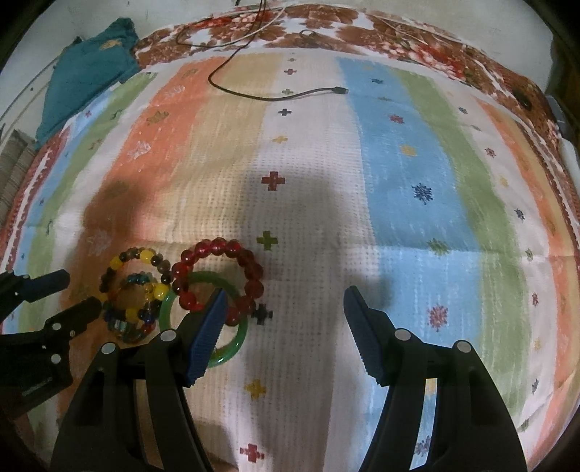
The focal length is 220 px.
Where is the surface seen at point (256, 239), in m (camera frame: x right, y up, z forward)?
(-0.025, -0.001, 0.172)

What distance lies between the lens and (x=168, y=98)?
271 mm

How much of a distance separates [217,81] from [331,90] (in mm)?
181

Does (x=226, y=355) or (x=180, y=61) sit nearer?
(x=226, y=355)

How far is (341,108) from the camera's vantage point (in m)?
0.239

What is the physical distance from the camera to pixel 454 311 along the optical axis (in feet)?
0.461

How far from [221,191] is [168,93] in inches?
10.30

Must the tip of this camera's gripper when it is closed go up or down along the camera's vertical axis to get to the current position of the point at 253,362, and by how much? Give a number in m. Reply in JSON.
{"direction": "down", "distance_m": 0.051}

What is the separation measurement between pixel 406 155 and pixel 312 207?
0.128 m

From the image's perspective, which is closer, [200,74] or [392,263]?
[392,263]

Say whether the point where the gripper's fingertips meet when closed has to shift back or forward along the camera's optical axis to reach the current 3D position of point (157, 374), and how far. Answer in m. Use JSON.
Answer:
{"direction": "back", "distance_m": 0.077}

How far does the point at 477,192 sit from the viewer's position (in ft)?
0.619

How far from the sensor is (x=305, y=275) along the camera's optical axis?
15.9cm

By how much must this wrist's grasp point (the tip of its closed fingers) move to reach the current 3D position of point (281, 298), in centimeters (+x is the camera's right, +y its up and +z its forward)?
(-0.6, -0.7, 2.5)

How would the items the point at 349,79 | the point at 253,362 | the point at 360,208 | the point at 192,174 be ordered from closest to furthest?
the point at 253,362 < the point at 360,208 < the point at 192,174 < the point at 349,79

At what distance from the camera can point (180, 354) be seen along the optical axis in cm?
6.6

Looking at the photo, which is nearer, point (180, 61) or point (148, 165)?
point (148, 165)

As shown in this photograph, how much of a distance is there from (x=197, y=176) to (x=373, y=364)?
0.686 ft

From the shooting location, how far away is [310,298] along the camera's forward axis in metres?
0.153

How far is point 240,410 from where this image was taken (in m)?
0.121

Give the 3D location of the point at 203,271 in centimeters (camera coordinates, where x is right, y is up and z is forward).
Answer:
(-6.7, -2.6, 16.4)

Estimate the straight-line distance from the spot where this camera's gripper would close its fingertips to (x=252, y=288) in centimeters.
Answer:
3.4

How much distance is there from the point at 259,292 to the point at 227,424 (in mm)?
108

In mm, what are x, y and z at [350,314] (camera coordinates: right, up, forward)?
(31, -38, 105)

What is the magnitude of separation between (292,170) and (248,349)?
0.505ft

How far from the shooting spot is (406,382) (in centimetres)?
5.0

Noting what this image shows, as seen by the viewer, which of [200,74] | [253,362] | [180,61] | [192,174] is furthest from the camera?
[180,61]
